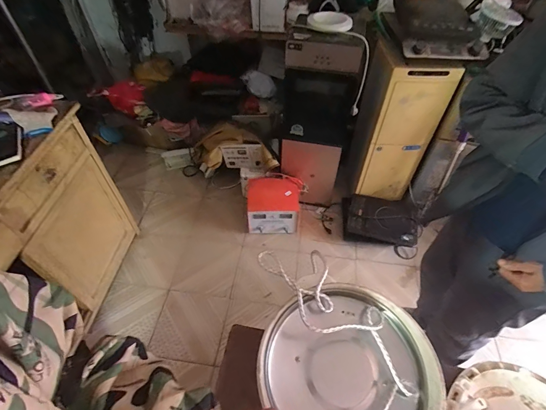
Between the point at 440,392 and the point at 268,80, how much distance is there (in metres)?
1.48

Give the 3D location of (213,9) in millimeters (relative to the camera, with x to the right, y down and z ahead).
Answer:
(-233, -761, 1245)

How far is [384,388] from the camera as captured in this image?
0.45 m

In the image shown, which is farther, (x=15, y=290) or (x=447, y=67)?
(x=447, y=67)

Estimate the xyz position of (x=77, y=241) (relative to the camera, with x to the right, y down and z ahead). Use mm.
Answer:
(-706, 133, 1156)

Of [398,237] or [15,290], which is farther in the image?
[398,237]

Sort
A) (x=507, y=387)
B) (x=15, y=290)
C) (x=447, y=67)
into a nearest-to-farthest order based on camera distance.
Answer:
(x=15, y=290) < (x=507, y=387) < (x=447, y=67)

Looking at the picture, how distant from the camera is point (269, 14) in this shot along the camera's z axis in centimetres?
130.3

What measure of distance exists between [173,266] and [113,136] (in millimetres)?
816

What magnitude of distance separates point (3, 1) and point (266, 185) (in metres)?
1.24

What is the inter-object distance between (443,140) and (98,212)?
4.854ft

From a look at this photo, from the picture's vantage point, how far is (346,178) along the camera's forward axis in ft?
5.48

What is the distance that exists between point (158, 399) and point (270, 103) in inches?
63.73

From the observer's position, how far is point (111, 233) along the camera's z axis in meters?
1.32

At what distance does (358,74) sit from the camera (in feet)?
3.85

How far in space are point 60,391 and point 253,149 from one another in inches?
51.11

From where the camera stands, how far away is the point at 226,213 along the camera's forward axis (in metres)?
1.71

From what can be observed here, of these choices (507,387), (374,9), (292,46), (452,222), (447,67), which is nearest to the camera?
(507,387)

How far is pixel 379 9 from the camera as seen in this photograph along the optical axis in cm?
137.8

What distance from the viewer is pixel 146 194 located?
1.71m

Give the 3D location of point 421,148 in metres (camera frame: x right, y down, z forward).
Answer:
(0.694, -0.265, 1.487)

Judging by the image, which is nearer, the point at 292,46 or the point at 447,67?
the point at 292,46

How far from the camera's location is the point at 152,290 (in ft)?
4.80
